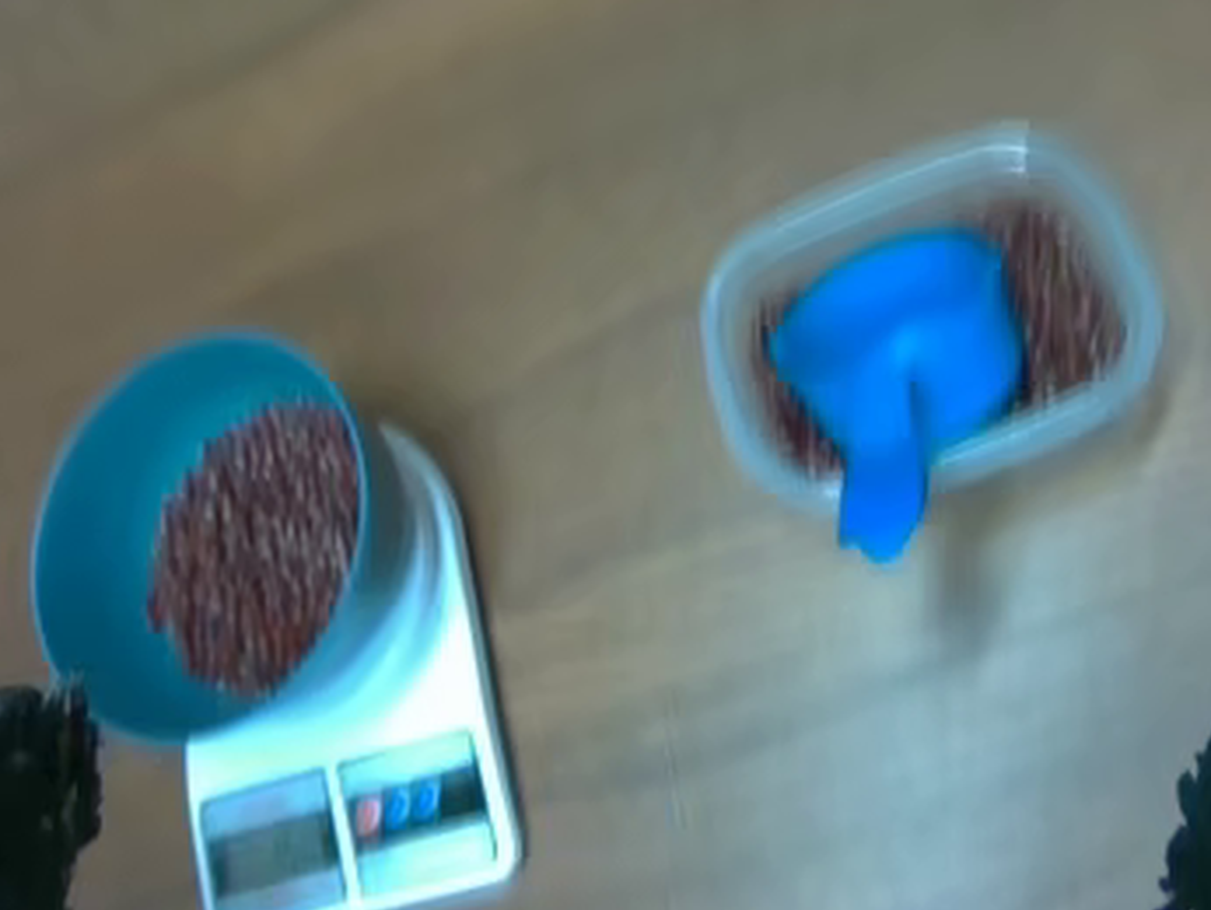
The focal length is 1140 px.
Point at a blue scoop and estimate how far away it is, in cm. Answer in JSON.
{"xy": [894, 351], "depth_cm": 41.2}
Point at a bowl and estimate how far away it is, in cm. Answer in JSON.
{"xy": [201, 386], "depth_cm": 51.0}
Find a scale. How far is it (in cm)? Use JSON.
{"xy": [351, 782], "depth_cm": 49.0}
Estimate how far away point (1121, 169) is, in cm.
48.1
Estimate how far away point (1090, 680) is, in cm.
42.4
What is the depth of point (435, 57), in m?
0.63
